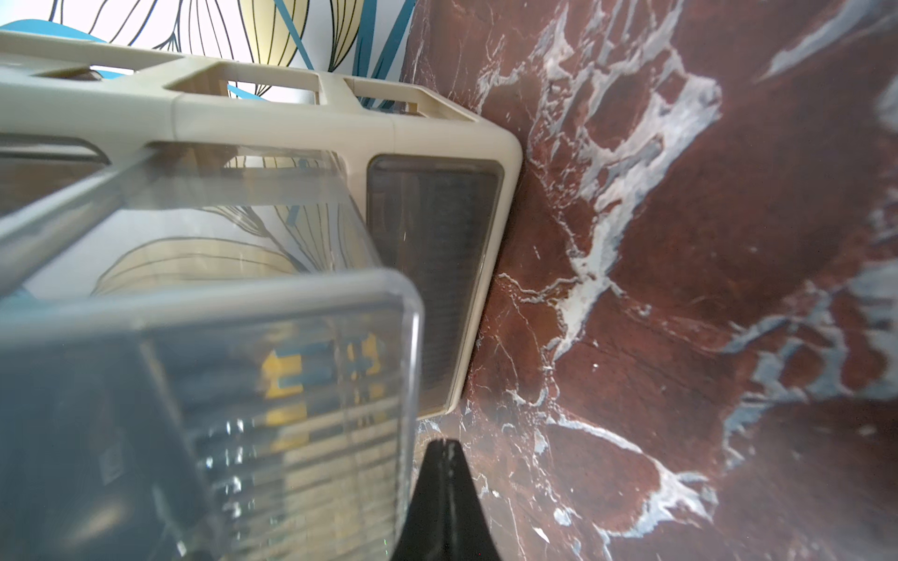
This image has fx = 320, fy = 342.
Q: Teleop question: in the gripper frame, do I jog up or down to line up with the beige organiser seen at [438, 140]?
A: Shift up.
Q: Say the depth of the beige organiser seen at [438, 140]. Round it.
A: Estimated at 14 centimetres.
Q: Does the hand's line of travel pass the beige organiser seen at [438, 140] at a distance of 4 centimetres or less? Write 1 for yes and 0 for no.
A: 0
